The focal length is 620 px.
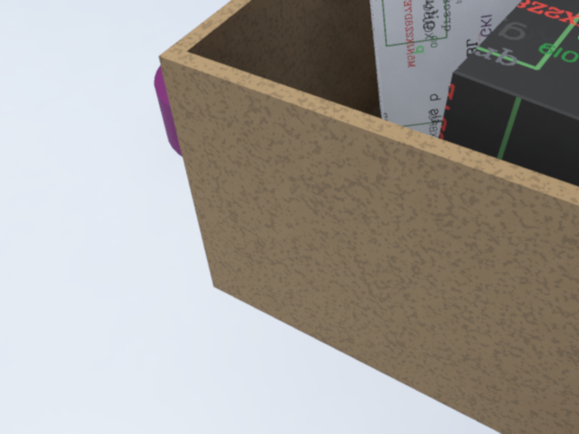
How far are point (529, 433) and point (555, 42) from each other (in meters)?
0.189

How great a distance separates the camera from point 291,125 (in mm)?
251

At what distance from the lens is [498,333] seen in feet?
0.877

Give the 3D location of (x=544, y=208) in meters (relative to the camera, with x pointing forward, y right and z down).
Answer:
(0.208, 0.086, -0.003)

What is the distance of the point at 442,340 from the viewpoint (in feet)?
0.966

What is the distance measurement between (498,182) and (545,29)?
82mm

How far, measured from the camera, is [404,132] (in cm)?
22.8

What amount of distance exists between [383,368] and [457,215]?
5.54 inches

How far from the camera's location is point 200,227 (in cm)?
35.2

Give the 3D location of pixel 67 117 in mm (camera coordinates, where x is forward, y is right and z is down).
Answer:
(518, -183, -82)

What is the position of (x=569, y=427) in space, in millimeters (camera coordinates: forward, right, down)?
(285, 130, 98)

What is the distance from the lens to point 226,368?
35.6cm

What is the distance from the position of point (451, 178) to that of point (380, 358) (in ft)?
0.487

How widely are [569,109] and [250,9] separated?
0.517 ft

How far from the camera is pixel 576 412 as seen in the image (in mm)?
274

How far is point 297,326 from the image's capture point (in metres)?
0.368

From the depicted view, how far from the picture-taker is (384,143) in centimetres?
22.9

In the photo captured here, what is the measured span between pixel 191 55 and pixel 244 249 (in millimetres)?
115
